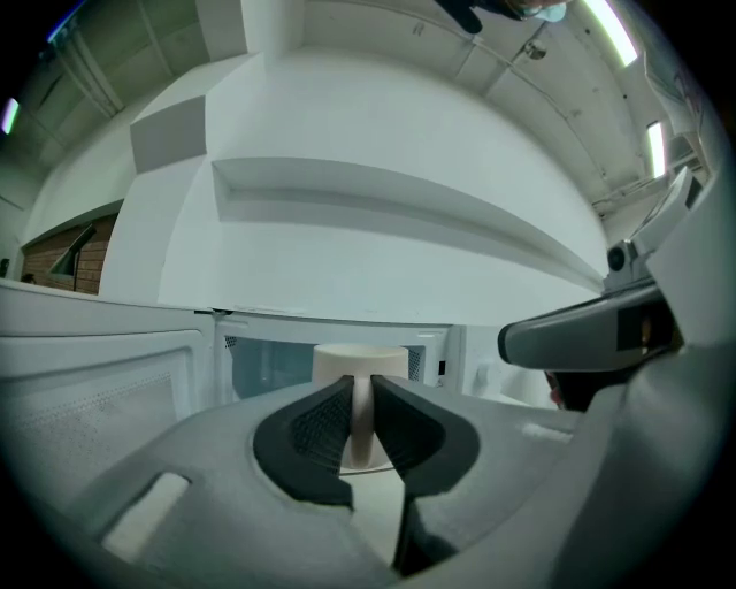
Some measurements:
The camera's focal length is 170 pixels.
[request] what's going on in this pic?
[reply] a gripper with black fingertips is holding a pale cup by its handle in front of an open white microwave, with another robot arm off to the right.
[request] How far from the surface at column 316, row 335 is the cup located at column 360, row 359? In millimeters, please.
[reply] Approximately 111 mm.
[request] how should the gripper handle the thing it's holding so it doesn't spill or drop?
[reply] keep a firm grip on the handle and move the cup slowly while holding it upright.
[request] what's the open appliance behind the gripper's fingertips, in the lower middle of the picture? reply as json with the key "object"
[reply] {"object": "microwave"}
